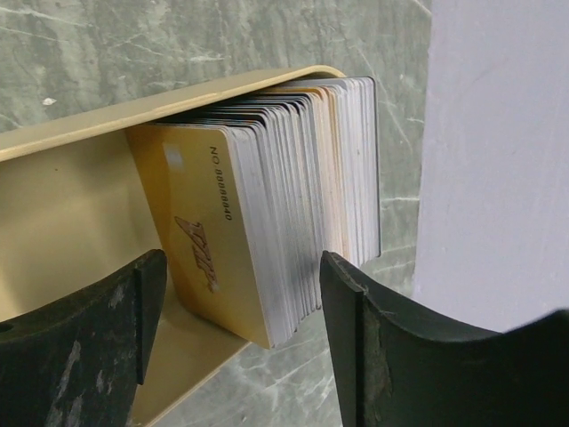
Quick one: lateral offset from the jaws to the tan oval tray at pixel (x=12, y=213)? Left: 2.9 inches
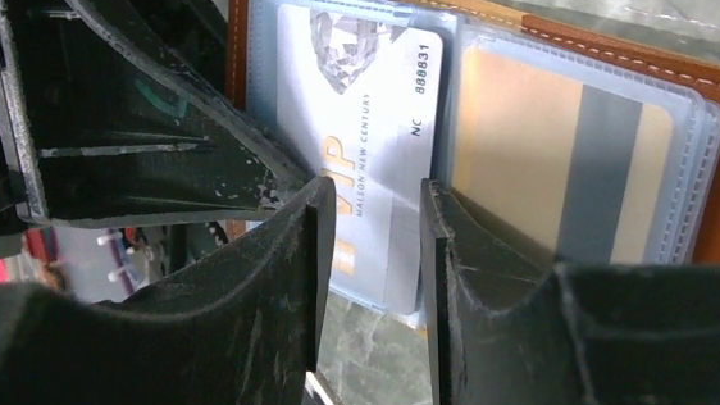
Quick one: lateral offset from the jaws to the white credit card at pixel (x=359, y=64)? Left: 0.2 inches
